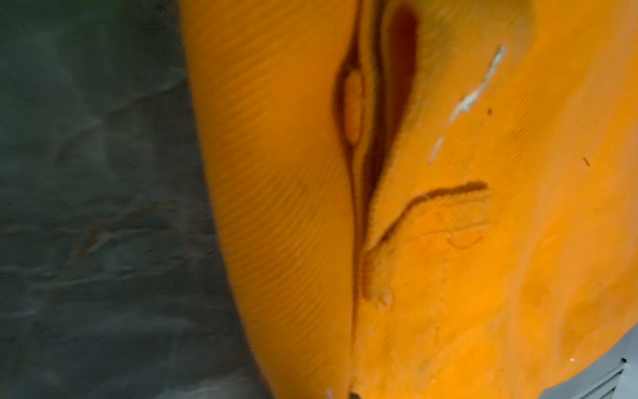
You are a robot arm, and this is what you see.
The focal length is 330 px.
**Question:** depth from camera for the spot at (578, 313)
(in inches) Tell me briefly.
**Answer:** The estimated depth of the spot at (578, 313) from the camera is 8.3 in.

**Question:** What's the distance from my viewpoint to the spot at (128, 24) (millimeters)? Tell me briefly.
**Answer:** The range from the camera to the spot at (128, 24) is 69 mm.

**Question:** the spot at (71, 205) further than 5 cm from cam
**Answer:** yes

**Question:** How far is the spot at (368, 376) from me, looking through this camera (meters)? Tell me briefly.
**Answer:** The z-distance from the camera to the spot at (368, 376) is 0.108 m.

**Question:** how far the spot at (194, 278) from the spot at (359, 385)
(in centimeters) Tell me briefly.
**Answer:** The spot at (194, 278) and the spot at (359, 385) sit about 6.2 cm from each other.

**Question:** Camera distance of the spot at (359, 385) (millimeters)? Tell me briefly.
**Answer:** The estimated depth of the spot at (359, 385) from the camera is 106 mm.

